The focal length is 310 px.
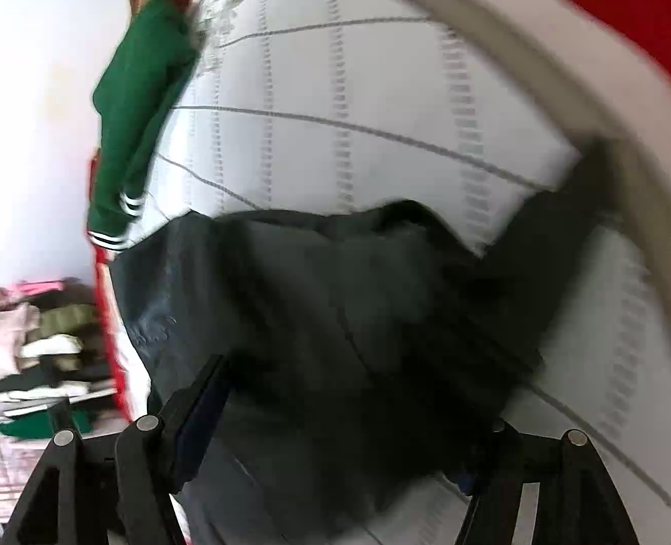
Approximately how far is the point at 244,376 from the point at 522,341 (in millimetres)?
103

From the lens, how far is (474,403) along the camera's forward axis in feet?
0.285

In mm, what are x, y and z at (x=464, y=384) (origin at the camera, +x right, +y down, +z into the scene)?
(41, 35, 89)

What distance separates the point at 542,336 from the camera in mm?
80

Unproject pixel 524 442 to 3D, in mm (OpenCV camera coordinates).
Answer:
(52, 45, 64)

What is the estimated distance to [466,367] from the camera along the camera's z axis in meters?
0.090

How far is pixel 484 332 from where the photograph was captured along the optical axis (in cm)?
8.8

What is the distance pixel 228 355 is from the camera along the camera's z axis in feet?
0.399

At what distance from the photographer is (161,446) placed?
0.214 feet

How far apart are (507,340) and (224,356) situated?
0.350 ft

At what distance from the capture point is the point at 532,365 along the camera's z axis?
0.269ft

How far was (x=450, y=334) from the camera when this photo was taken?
92 mm

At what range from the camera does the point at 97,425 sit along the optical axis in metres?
1.527

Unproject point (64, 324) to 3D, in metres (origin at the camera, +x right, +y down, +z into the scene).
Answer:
(-1.890, 0.356, 1.560)
